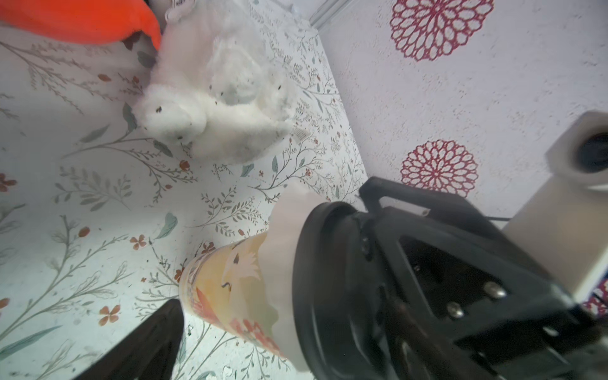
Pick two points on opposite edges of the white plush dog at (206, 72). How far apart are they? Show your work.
Physical size ≈ 13.8 cm
Endpoints: (158, 52), (292, 108)
Apparent size = √((292 − 158)² + (108 − 52)²) = 145 px
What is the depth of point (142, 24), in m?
0.201
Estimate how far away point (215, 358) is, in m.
0.216
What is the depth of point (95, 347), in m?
0.159
